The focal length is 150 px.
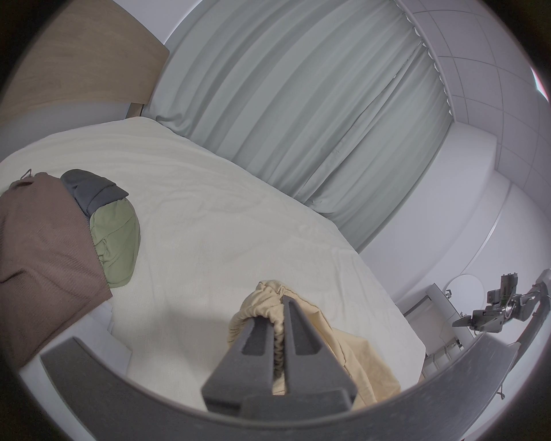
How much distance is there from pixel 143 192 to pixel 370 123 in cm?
156.1

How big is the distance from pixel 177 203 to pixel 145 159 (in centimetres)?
24.2

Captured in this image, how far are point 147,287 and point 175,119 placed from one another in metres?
1.082

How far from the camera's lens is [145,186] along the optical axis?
303mm

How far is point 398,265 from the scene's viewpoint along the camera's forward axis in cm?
150.2

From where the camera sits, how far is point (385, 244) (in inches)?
66.70

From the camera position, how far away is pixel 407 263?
142.0 cm

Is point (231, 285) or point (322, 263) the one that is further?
point (322, 263)

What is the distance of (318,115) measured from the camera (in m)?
0.956

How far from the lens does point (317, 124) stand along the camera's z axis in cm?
100.5

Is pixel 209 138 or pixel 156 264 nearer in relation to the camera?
pixel 156 264

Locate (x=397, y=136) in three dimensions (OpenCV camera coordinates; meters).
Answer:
(1.239, -0.862, 1.117)

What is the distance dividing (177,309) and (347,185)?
4.983 ft

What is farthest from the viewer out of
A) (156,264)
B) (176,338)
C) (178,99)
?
(178,99)

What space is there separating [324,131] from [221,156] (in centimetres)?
82.2

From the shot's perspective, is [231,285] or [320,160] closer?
[231,285]

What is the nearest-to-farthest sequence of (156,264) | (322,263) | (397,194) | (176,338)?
(176,338) < (156,264) < (322,263) < (397,194)

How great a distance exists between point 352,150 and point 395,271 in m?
1.551

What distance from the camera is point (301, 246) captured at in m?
0.606

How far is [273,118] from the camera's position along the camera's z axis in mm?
929

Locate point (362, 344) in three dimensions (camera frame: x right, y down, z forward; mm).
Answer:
(152, 214, 189)

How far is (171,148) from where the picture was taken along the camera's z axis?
565mm

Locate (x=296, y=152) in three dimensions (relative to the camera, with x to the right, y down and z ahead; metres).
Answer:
(0.170, -0.551, 1.119)
